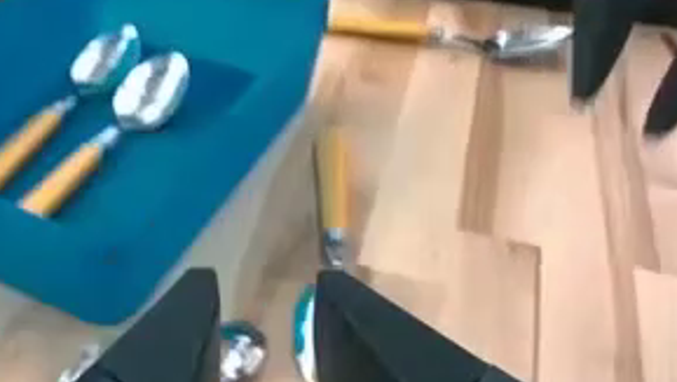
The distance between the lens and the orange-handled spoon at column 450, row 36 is 57.6 cm.
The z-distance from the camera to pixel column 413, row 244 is 40.8 cm.
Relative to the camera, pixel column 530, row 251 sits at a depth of 41.3 cm.
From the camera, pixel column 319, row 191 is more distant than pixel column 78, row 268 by 11.5 cm.
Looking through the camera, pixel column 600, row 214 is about 44.3 cm away.
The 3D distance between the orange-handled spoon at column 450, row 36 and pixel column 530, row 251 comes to 21.9 cm.
